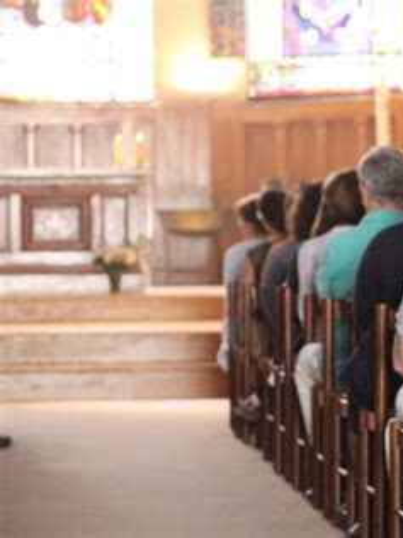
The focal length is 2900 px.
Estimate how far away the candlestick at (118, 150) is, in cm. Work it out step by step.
Edge pixels: (119, 133), (118, 167)
True size ≈ 24.9 cm
Size in the image = √((119 - 118)² + (167 - 133)²) = 34 px
Depth = focal length × true size / size in the image = 2900 × 24.9 / 34 = 2123.8 cm
